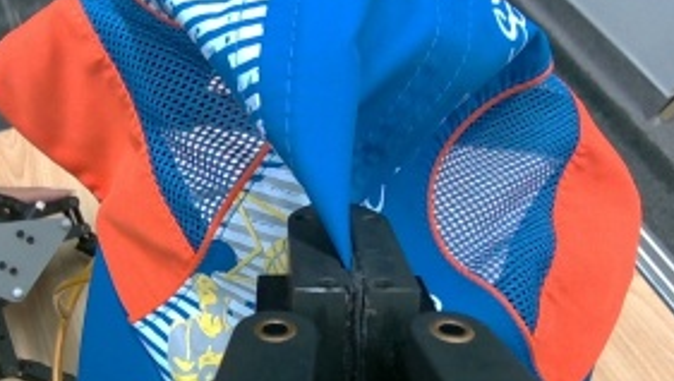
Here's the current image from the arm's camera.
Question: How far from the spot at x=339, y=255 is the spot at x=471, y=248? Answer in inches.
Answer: Estimated: 2.2 in.

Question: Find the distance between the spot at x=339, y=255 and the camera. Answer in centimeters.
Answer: Around 9.3 cm.

